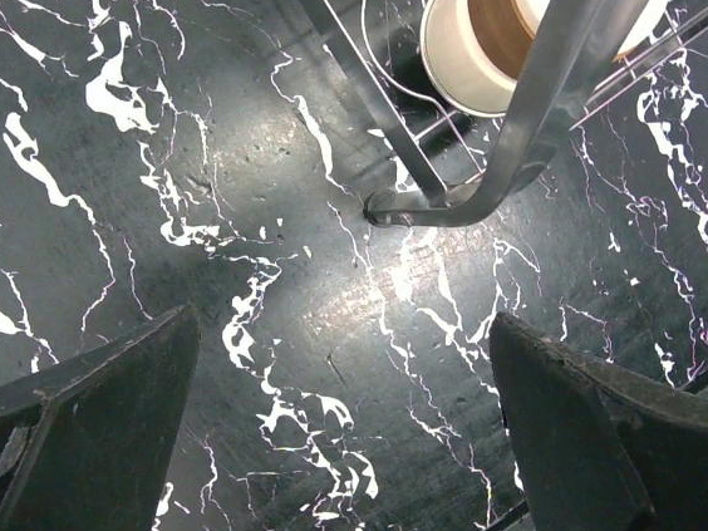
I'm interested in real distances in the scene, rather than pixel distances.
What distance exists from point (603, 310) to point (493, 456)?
0.422 ft

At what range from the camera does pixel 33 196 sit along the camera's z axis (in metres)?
0.25

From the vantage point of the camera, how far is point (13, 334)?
25.7 cm

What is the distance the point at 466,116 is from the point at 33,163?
0.817ft

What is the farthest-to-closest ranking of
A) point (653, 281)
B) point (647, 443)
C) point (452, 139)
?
point (653, 281), point (452, 139), point (647, 443)

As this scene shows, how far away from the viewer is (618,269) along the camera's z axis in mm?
351

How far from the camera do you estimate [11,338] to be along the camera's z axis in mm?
257

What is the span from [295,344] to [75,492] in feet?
0.71

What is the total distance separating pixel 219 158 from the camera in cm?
27.5

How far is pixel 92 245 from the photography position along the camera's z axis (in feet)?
0.86

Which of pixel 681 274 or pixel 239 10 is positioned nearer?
pixel 239 10

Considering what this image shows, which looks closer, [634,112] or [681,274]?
[634,112]

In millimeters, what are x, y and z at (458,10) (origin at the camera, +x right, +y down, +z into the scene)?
(45, -109, 209)

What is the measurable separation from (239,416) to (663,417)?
257mm

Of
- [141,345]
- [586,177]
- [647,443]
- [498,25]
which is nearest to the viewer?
[647,443]

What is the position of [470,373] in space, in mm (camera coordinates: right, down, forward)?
(77, 72, 329)

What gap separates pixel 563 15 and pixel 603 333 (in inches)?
12.53

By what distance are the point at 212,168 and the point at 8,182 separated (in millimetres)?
104

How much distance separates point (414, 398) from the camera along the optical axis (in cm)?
32.1

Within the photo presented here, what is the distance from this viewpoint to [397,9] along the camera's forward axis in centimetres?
29.2

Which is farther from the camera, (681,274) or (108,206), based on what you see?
(681,274)

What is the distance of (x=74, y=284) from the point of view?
0.26m

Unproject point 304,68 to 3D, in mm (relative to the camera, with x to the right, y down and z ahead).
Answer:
(-29, -114, 282)
